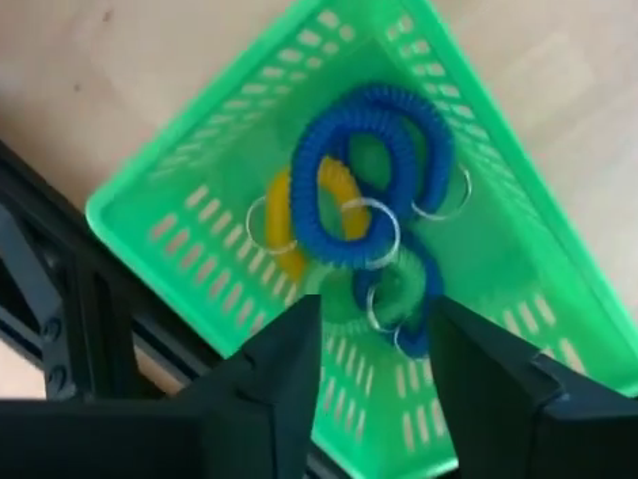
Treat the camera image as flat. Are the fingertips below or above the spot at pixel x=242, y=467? above
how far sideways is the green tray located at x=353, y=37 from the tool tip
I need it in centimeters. 0.3 cm left
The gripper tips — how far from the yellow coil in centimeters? 6.4 cm
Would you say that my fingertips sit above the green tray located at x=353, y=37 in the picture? no
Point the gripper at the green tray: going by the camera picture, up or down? up
